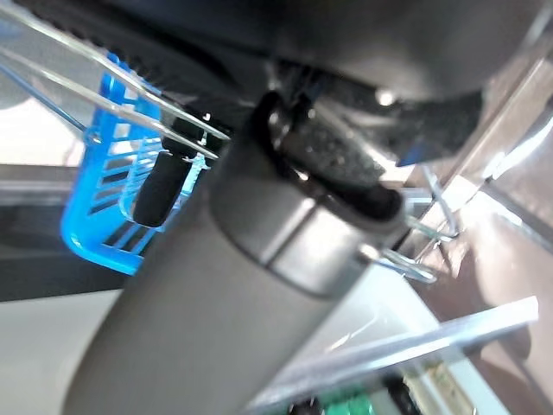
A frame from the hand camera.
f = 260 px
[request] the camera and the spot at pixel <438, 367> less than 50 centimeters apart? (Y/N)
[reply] N
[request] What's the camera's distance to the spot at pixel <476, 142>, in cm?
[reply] ~77.2 centimeters
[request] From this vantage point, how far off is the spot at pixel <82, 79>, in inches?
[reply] ~19.4 inches
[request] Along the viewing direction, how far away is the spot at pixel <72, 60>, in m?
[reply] ~0.471 meters
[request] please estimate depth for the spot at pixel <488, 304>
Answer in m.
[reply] ~0.909 meters
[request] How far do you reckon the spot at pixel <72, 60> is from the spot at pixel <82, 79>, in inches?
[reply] ~1.3 inches
